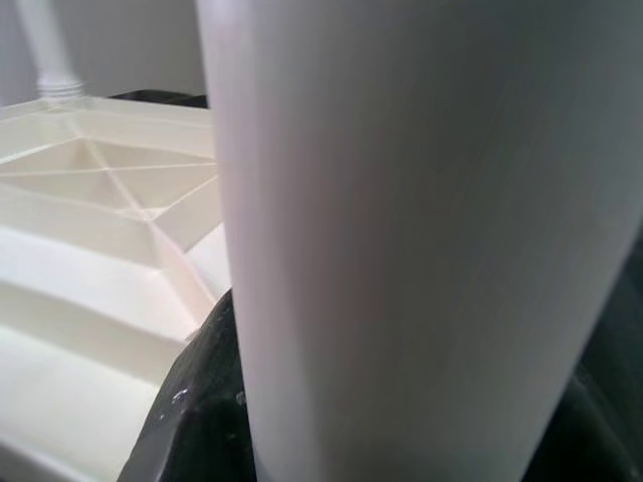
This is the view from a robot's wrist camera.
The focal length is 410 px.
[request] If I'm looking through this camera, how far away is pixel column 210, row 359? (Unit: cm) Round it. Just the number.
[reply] 6
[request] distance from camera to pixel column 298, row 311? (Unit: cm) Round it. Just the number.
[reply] 6
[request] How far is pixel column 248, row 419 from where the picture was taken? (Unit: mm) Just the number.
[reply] 62
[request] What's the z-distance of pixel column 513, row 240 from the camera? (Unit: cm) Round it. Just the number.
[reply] 5
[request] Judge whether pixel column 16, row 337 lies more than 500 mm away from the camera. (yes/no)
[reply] no
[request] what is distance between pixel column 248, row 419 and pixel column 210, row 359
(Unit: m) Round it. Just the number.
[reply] 0.01
